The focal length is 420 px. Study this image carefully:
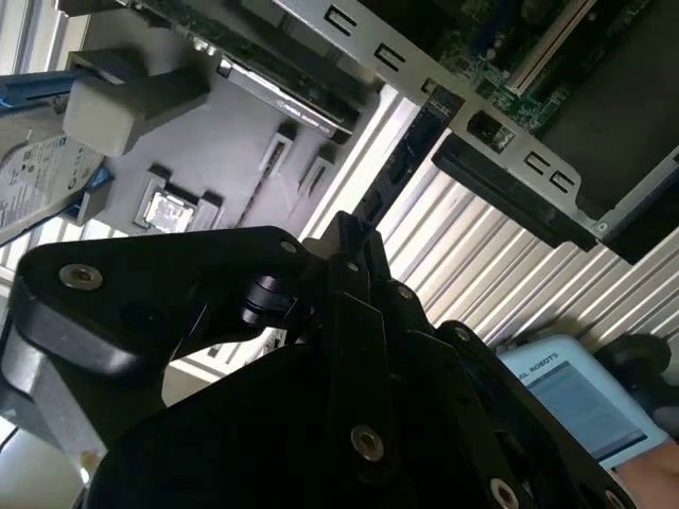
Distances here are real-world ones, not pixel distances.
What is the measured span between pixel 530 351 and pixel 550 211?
25.0cm

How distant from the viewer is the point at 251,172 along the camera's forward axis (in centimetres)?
34.6

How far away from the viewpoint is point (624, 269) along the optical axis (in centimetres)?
39.5

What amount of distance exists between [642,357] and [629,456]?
12.3 centimetres

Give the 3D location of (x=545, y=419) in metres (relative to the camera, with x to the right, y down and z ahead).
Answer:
(0.046, 0.037, 0.092)

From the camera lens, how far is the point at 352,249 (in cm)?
13.1

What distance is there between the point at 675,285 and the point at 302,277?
1.474 feet

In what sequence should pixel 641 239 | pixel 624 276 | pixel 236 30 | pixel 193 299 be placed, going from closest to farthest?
pixel 193 299, pixel 641 239, pixel 236 30, pixel 624 276

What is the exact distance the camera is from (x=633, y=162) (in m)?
0.231

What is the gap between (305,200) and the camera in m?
0.359

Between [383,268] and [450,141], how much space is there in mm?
105

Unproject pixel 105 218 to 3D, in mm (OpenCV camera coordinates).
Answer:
(-206, -31, 369)

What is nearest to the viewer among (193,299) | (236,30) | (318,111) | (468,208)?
(193,299)

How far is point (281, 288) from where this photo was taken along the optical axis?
106 millimetres

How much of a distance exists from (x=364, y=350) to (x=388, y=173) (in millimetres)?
79

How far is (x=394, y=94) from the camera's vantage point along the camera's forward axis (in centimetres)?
32.3

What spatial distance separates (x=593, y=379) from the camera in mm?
416

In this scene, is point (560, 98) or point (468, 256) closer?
point (560, 98)

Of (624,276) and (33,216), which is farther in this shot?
(624,276)

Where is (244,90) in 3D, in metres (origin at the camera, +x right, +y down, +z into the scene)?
(-0.071, -0.123, 0.315)

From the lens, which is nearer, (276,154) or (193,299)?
(193,299)

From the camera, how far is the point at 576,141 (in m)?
0.282

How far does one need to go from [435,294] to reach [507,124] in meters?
0.261
